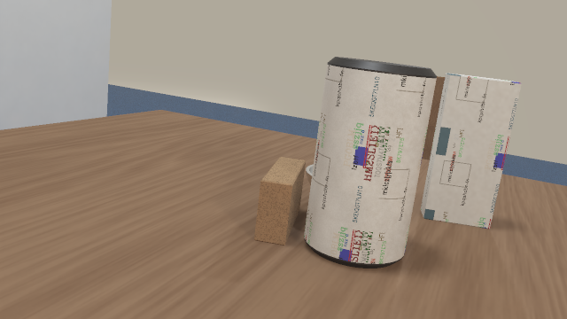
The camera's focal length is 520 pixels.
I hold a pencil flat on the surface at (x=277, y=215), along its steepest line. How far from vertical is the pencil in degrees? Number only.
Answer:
0
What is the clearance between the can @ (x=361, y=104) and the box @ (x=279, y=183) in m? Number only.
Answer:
0.010
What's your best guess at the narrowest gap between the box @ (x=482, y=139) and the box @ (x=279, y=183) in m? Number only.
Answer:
0.104
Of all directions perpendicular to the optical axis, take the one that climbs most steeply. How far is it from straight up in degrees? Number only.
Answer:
13
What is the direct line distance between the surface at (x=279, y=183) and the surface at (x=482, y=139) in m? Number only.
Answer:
0.179
